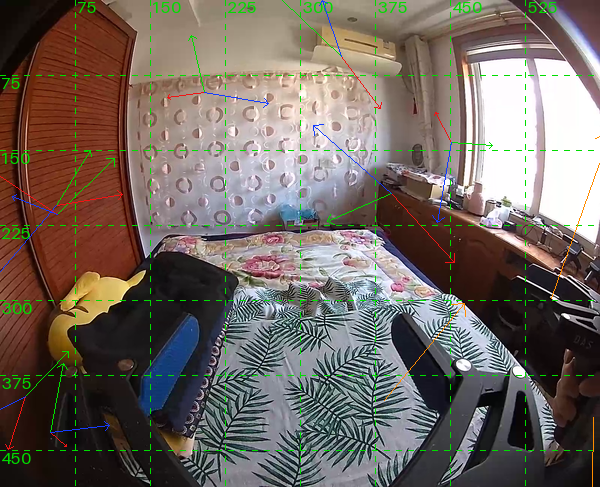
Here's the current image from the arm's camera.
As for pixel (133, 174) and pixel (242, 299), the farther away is pixel (133, 174).
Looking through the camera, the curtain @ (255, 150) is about 1.78 m away.
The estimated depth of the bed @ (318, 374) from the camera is 0.31 m.
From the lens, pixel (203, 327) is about 0.28 m away.
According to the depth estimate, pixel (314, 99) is 1.67 m from the camera.
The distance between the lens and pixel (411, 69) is 1.46 m.
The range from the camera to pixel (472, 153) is 1.34 m.
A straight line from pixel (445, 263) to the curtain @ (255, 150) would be 1.70 m long.
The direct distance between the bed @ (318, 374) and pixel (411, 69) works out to 2.47 m.
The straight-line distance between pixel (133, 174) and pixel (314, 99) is 1.71 m.
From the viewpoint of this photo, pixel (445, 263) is 1.36 m away.
